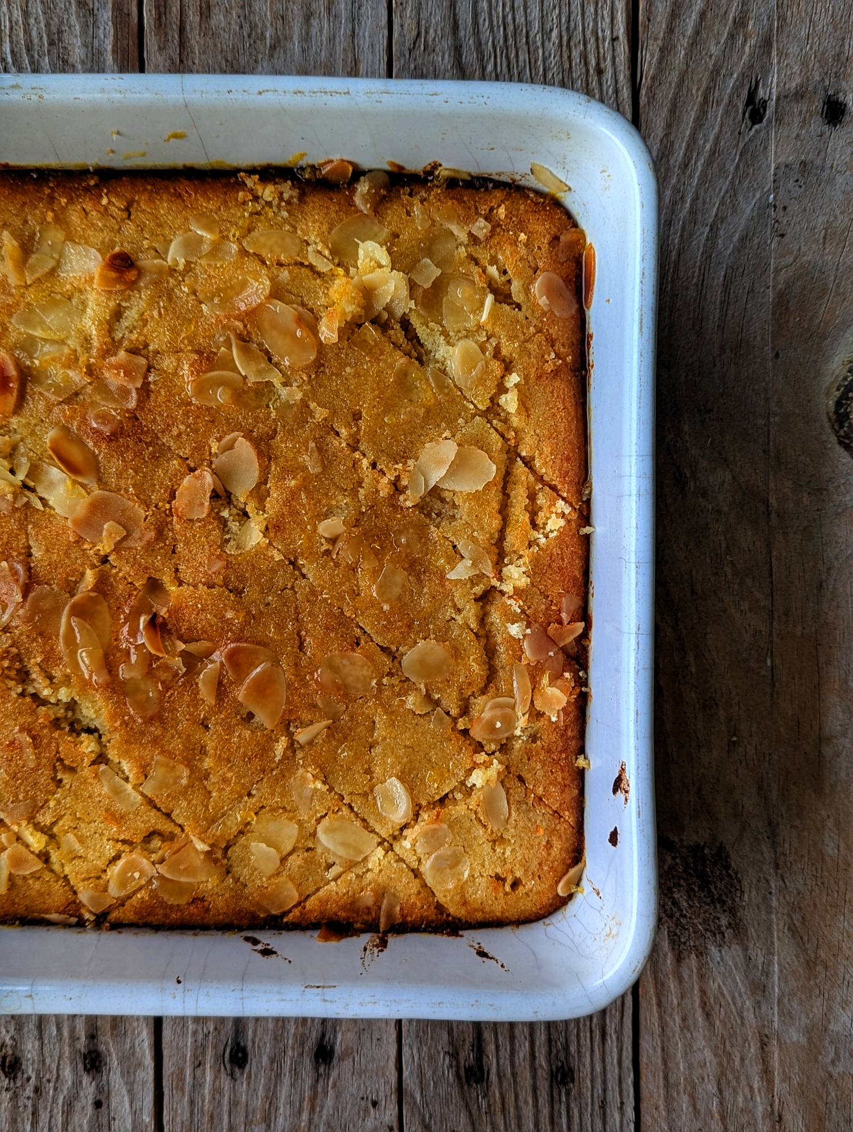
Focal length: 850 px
<question>The toasted almond flake near (x=110, y=513) width?</question>
<answer>About 1.2 cm</answer>
<question>What is the real-world size of the toasted almond flake near (x=110, y=513) at its longest?</question>
<answer>About 2.0 cm</answer>
<question>Report the depth value at the toasted almond flake near (x=110, y=513).</question>
<answer>About 20.7 cm</answer>
